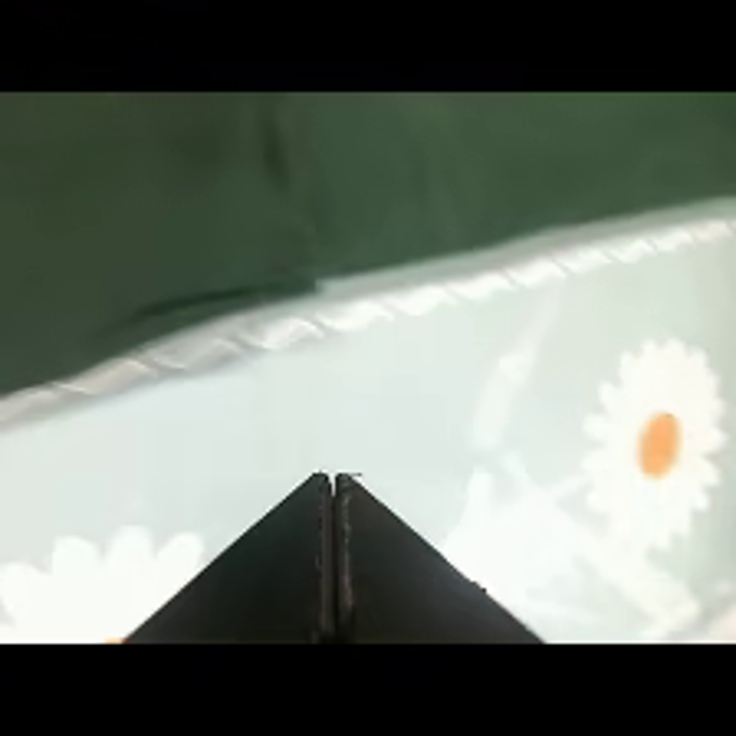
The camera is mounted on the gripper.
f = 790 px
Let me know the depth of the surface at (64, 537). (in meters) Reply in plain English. The camera is separated from the surface at (64, 537) by 0.268 m.
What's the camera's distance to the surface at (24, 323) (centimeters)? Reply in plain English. Along the camera's viewing axis, the surface at (24, 323) is 25.5 cm out.
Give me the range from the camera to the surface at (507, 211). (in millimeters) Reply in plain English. The z-distance from the camera to the surface at (507, 211) is 360 mm.
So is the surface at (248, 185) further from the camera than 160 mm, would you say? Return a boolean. true
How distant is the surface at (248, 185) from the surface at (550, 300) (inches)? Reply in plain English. The actual distance between the surface at (550, 300) and the surface at (248, 185) is close to 6.5 in.
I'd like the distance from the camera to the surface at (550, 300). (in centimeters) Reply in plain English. The depth of the surface at (550, 300) is 38.1 cm.
